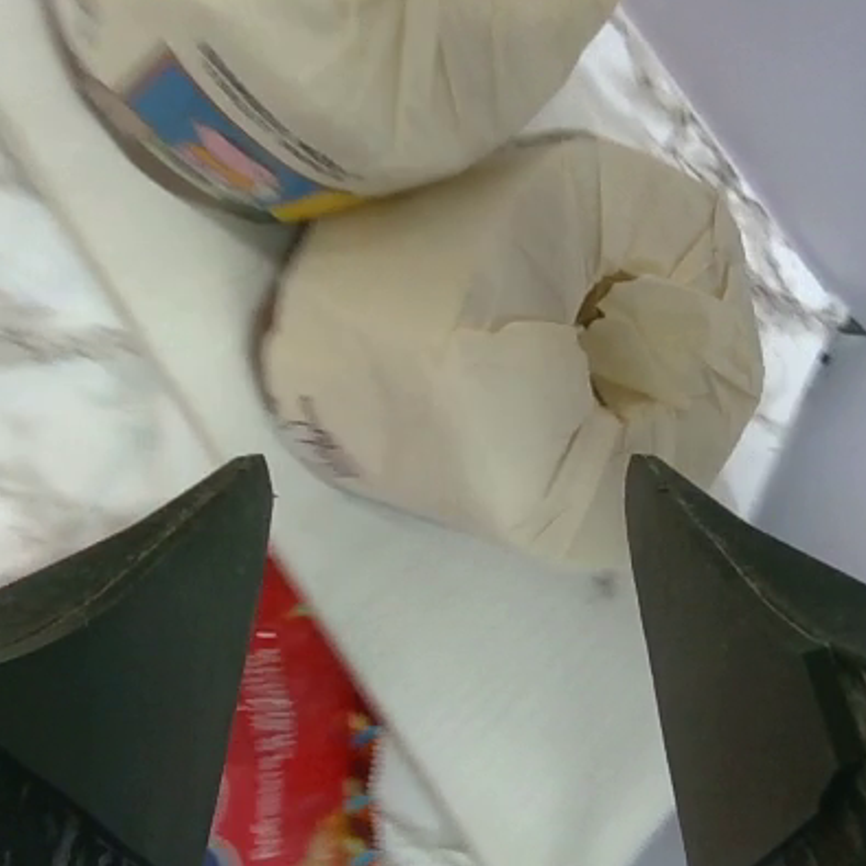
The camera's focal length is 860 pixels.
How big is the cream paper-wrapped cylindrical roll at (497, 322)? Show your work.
Actual span ≈ 13.9 cm
Opposite edges: (295, 255), (752, 408)
Apparent span = √((752 - 295)² + (408 - 255)²) = 482 px
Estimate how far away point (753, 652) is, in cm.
8.2
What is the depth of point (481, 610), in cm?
34.1
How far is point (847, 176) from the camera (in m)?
0.486
